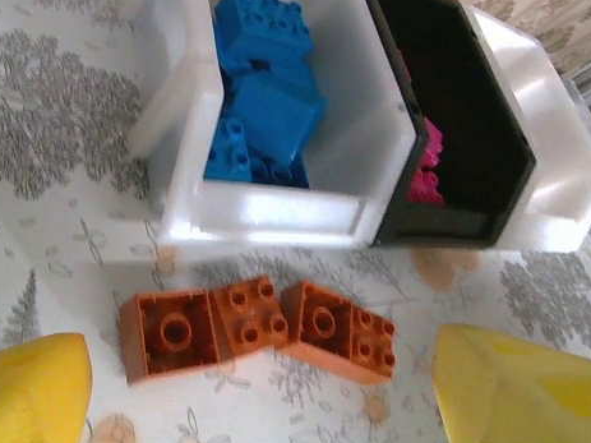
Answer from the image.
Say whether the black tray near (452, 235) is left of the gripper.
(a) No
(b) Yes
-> (a) No
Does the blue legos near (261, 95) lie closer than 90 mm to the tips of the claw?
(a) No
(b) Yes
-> (a) No
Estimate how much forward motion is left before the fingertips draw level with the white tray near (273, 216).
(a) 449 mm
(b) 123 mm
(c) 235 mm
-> (b) 123 mm
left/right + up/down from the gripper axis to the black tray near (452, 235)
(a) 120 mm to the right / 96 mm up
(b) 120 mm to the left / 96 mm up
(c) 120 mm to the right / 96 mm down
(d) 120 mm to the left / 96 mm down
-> (c) 120 mm to the right / 96 mm down
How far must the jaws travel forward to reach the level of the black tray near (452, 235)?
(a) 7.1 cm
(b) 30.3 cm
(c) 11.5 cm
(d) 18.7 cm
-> (d) 18.7 cm
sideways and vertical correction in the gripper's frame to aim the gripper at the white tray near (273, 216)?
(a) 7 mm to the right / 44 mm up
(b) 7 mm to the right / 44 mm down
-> (b) 7 mm to the right / 44 mm down
